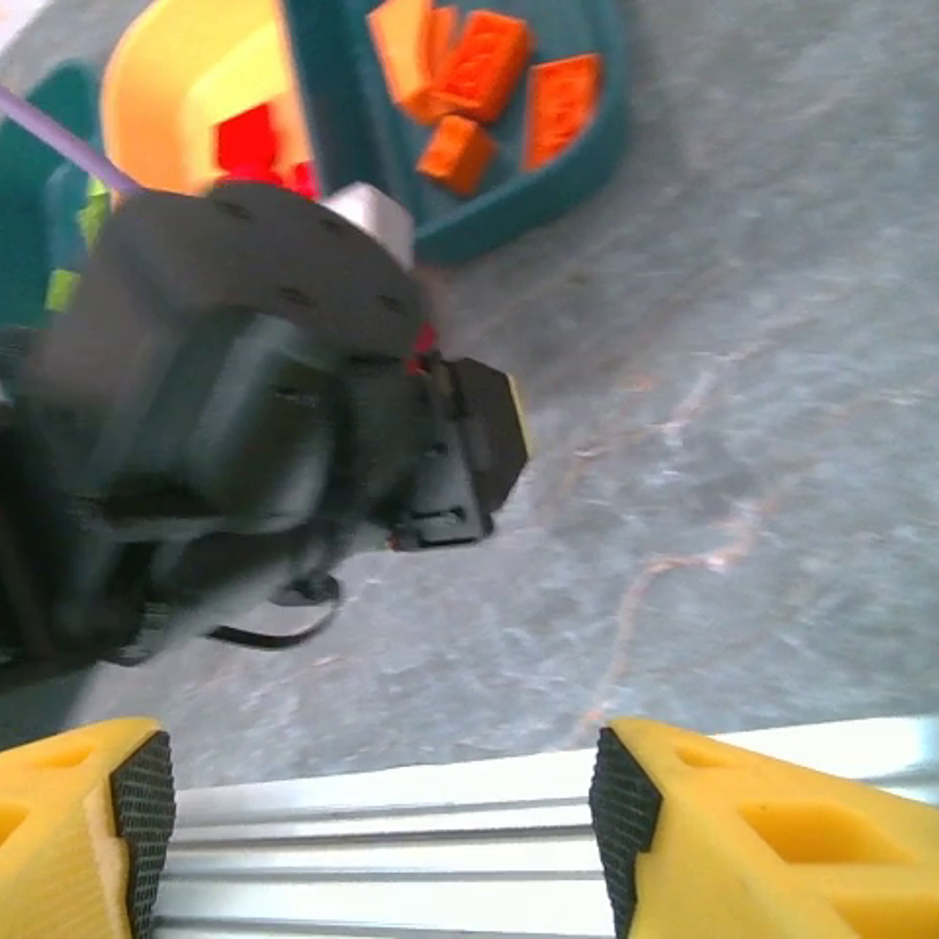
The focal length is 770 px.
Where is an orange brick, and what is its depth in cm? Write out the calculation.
Location: (476, 79)
Endpoints: (456, 49), (517, 79)
Apparent size = √((517 - 456)² + (79 - 49)²) = 68 px
Physical size ≈ 3.7 cm
Distance from the camera = focal length × physical size / apparent size = 770 × 3.7 / 68 = 41.9 cm
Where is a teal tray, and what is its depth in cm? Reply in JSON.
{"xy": [362, 137], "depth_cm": 45.5}
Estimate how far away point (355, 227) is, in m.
0.175
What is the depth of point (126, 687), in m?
0.565
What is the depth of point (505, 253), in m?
0.417
